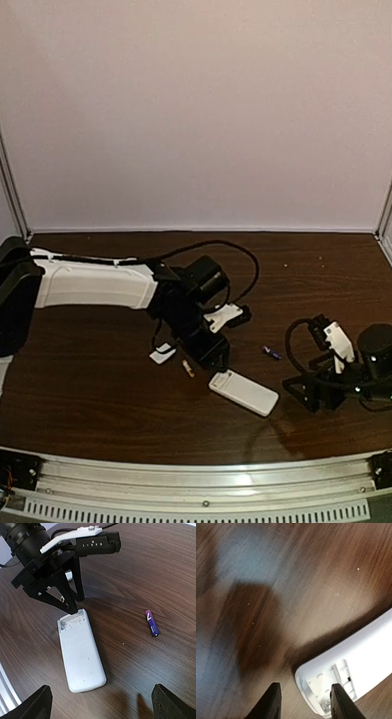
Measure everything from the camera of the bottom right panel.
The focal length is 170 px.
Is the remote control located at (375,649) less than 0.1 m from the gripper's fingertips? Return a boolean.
true
